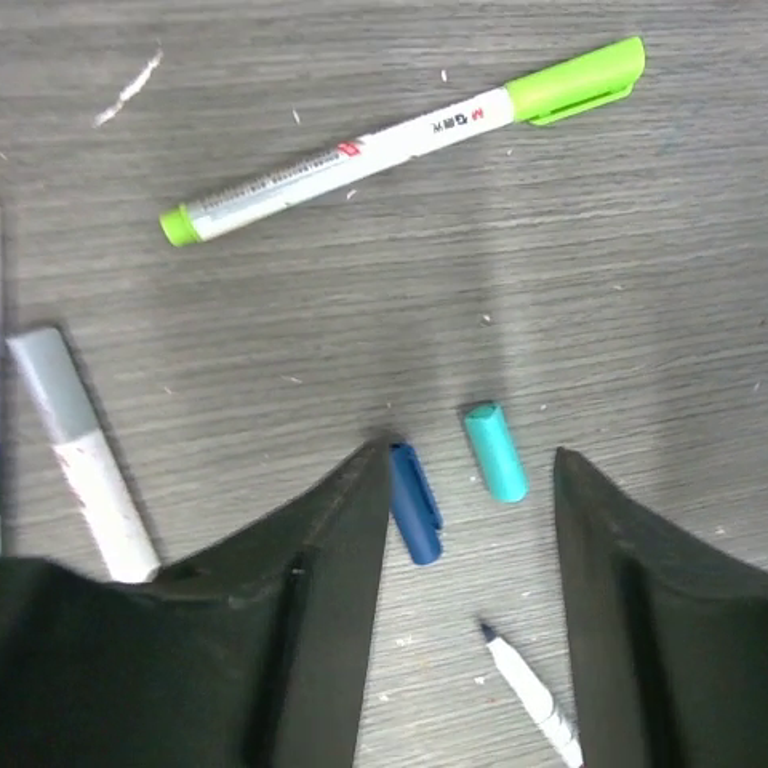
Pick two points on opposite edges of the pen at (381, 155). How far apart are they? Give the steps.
Real size ≈ 13.9 cm
Edges: (166, 234), (643, 61)
Size in the image = √((643 − 166)² + (234 − 61)²) = 507 px
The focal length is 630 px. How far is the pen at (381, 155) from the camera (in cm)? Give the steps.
Distance = focal length × real size ÷ size in the image = 630 × 13.9 ÷ 507 = 17.3 cm
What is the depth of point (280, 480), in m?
0.194
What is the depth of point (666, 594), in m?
0.063
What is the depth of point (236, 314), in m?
0.180
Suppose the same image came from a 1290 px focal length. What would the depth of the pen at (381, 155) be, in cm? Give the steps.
Distance = focal length × real size ÷ size in the image = 1290 × 13.9 ÷ 507 = 35.4 cm
